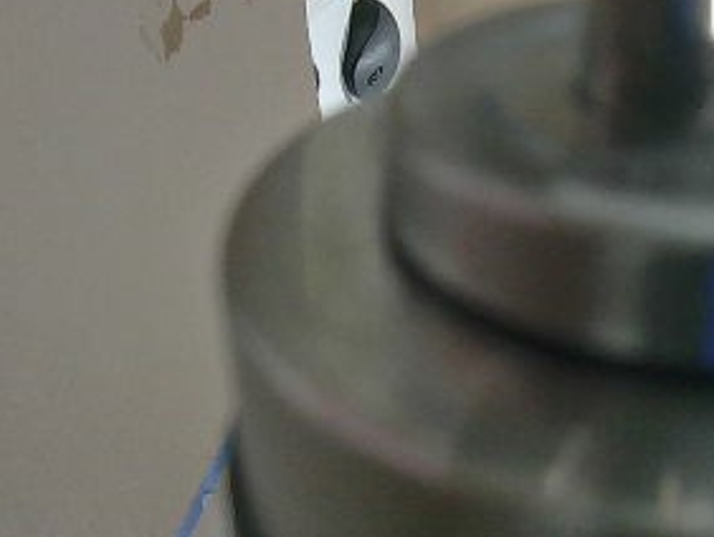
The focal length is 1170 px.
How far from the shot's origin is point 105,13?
1.359ft

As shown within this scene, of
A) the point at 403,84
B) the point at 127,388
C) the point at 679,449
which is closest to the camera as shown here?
the point at 679,449

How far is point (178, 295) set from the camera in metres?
0.481

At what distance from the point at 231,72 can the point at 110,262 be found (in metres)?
0.140

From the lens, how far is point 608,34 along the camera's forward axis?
0.698 feet

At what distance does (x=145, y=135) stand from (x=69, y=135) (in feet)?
0.183

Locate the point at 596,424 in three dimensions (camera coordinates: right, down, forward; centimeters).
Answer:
(4.0, 2.6, 19.5)

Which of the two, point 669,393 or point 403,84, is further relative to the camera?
point 403,84

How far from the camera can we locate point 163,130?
1.513 feet

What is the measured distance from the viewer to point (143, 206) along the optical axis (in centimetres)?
44.6

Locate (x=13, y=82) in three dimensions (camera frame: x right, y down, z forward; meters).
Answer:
(-0.101, -0.055, 0.361)

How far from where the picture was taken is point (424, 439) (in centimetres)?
19.4

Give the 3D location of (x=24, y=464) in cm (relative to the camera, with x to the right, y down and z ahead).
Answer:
(-10.1, 6.0, 37.2)

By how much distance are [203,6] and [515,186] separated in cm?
31.6

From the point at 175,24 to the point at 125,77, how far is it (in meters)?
0.052

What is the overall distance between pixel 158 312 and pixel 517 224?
0.278m

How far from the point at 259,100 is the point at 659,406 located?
1.284ft

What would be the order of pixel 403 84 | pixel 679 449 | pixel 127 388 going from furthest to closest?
pixel 127 388 → pixel 403 84 → pixel 679 449

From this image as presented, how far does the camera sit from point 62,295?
0.392m

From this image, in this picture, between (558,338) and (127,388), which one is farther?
(127,388)

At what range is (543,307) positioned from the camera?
0.207 m

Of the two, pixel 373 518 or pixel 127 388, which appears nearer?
pixel 373 518

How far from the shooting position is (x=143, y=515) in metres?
0.451
